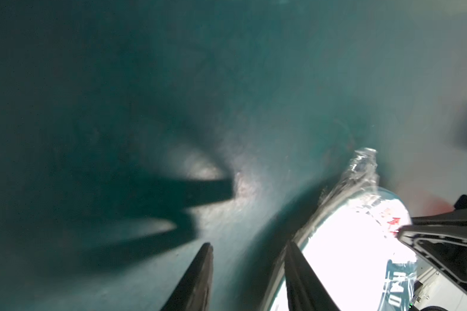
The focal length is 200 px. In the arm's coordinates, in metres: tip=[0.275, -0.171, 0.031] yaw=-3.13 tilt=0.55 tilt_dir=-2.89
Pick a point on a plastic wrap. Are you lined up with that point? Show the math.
Plastic wrap: at (364, 266)
Going straight down, the gripper lands at: (232, 231)
Offset right in the image: about 0.138 m
Offset up in the image: about -0.095 m
Image right, in the arm's axes = (cos(yaw), sin(yaw)) = (cos(-3.13), sin(-3.13)) = (-1.000, -0.012)
Image up, in the arm's axes = (-sin(yaw), cos(yaw)) = (0.012, -1.000)
Move = offset right * image right + offset up * image up = 0.138 * (-1.000, -0.012) + (-0.095) * (0.012, -1.000) = (-0.139, 0.093) m
Goal = tip + move = (0.275, -0.171) + (-0.139, 0.093) = (0.136, -0.078) m
Length of the move = sqrt((-0.139)^2 + 0.093^2) = 0.167 m
Lined up (within 0.02 m)? 0.167 >= 0.02, so no
